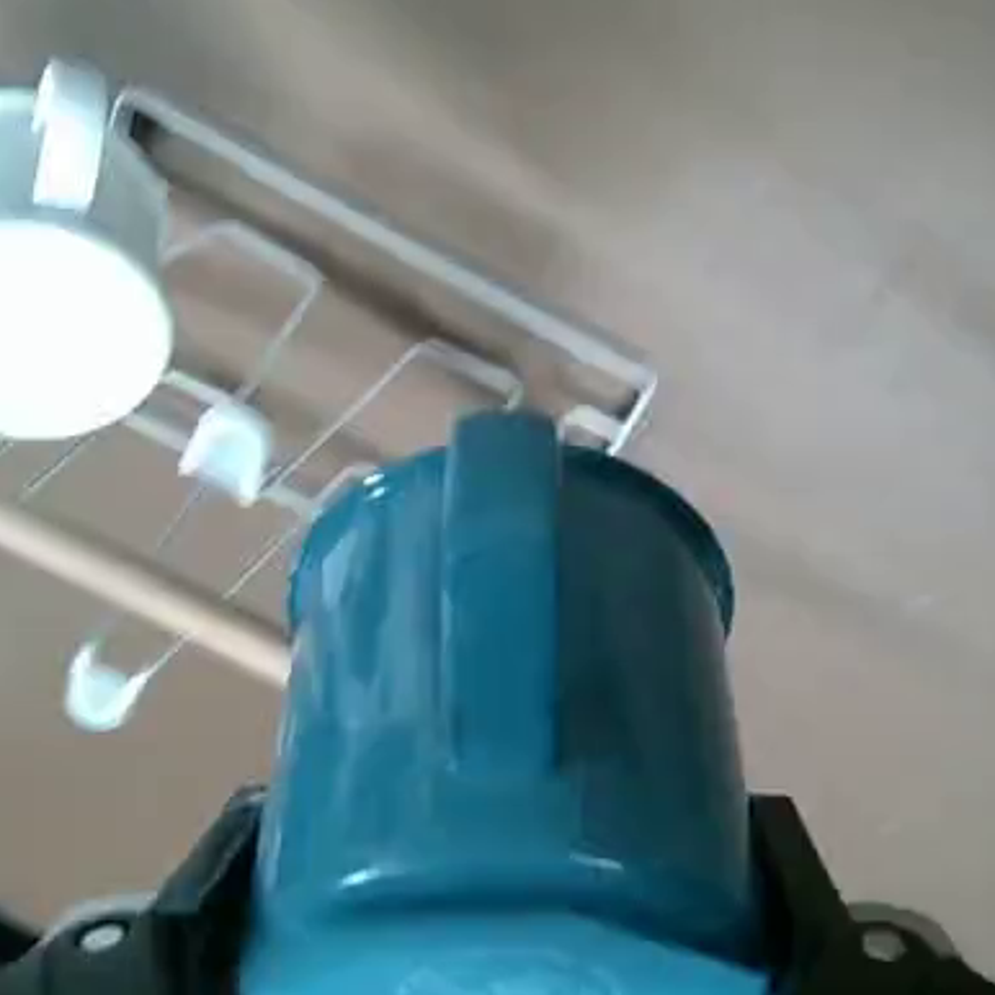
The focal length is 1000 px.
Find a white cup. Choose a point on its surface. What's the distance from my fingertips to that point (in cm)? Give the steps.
Where the fingertips would meet: at (521, 826), depth ~ 15.6 cm
White cup: at (29, 326), depth ~ 24.2 cm
Forward = object depth - fingertip depth = 24.2 - 15.6 = 8.6 cm
Right of the fingertips ~ -12.4 cm
Down from the fingertips ~ -9.3 cm
Straight-line distance = sqrt(forward**2 + right**2 + down**2) = sqrt(8.6**2 + (-12.4)**2 + (-9.3)**2) = 17.7 cm
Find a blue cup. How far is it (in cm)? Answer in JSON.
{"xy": [509, 913], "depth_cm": 10.8}
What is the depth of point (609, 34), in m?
0.343
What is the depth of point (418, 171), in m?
0.376
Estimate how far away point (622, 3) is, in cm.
33.8
